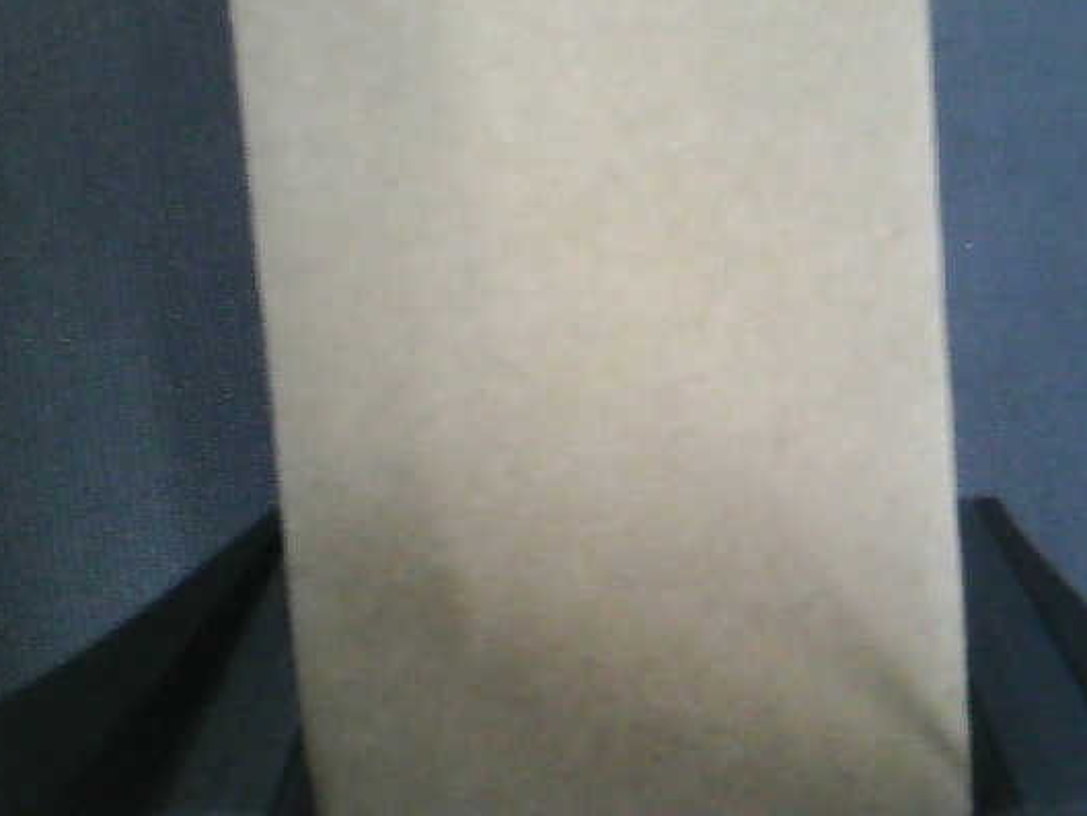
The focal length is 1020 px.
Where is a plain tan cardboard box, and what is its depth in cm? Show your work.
Location: (588, 85)
Edge pixels: (269, 339), (940, 302)
Apparent size = sqrt((940 - 269)^2 + (339 - 302)^2) = 672 px
True size ≈ 5.1 cm
Depth = focal length * true size / apparent size = 1020 * 5.1 / 672 = 7.7 cm
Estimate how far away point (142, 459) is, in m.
0.254
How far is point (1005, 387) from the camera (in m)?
0.335
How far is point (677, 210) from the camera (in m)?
0.075
